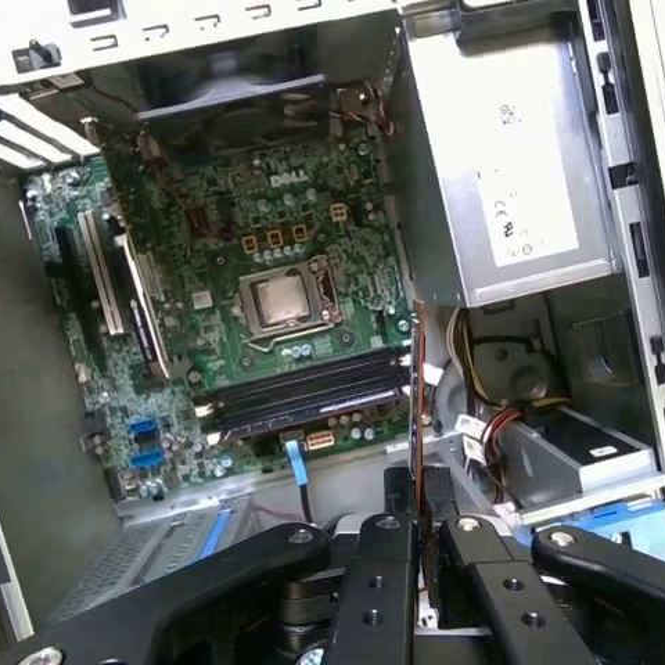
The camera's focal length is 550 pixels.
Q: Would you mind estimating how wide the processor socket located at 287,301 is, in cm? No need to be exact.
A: ~7 centimetres
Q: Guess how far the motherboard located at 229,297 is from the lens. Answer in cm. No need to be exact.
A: ~40 centimetres
